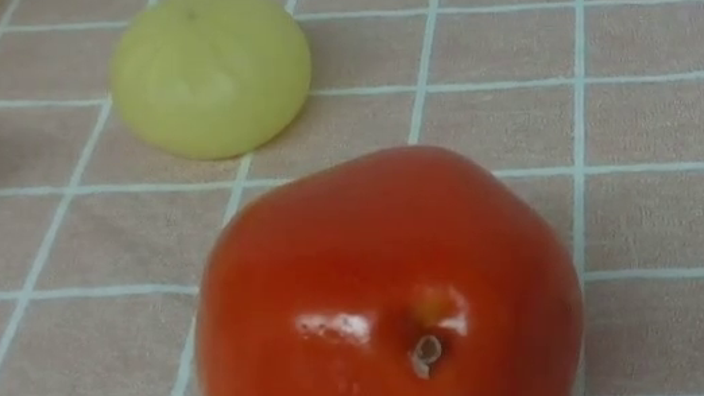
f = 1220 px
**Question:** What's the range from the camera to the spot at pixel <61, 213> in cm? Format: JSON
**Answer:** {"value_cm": 36.3}

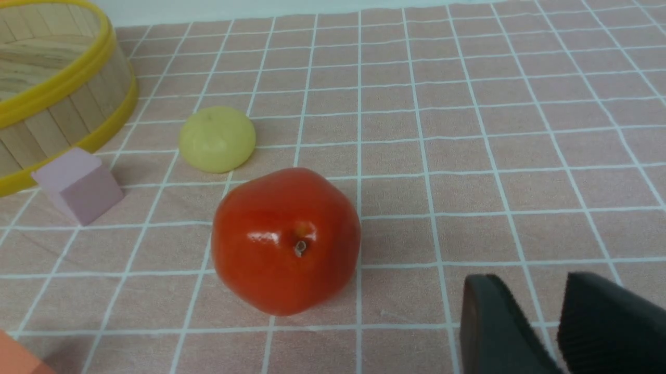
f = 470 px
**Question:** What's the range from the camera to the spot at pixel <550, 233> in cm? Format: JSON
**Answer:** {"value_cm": 29.6}

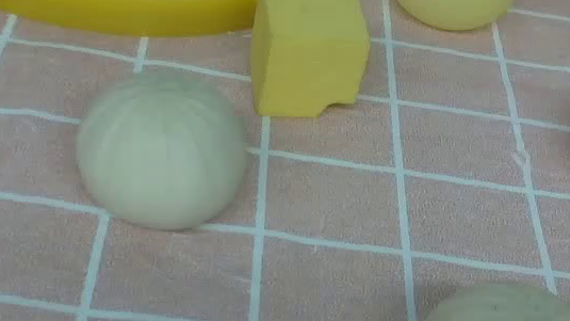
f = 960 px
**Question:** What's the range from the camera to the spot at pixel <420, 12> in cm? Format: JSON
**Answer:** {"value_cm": 41.3}

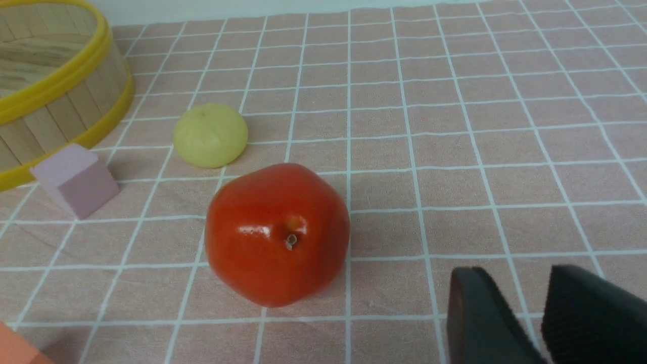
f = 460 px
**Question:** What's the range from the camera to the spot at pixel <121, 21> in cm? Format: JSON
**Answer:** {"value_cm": 56.4}

